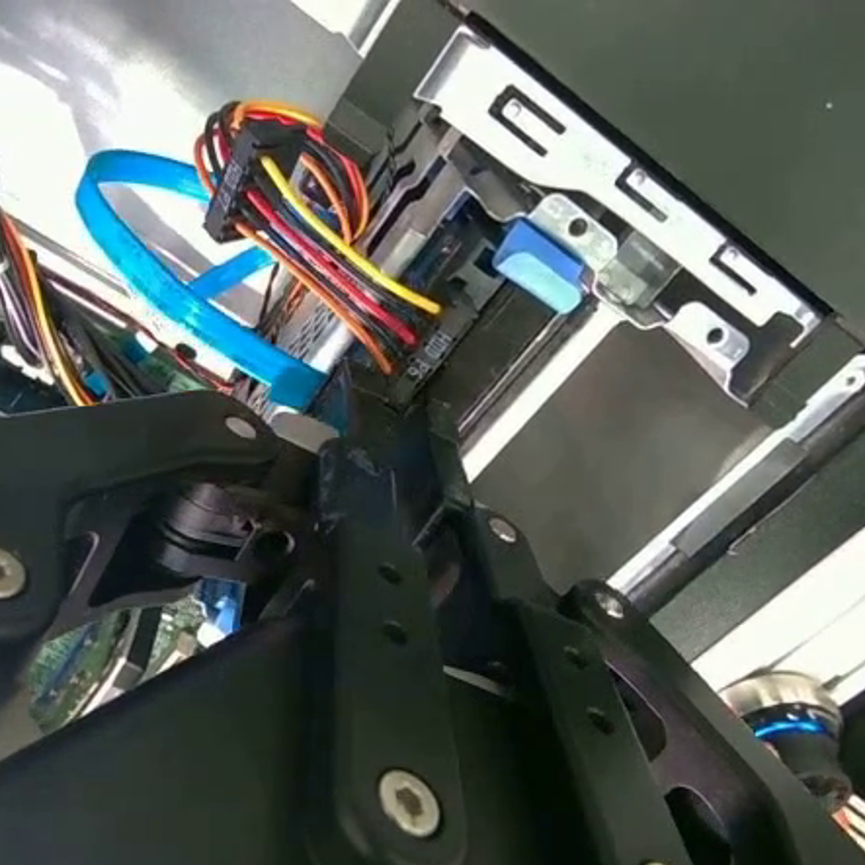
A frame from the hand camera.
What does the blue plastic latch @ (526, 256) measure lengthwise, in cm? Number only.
1.8

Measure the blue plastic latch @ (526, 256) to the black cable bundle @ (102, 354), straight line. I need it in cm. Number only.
16.1

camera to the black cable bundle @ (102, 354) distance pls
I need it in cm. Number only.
25.5

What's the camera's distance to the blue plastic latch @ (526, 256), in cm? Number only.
13.7

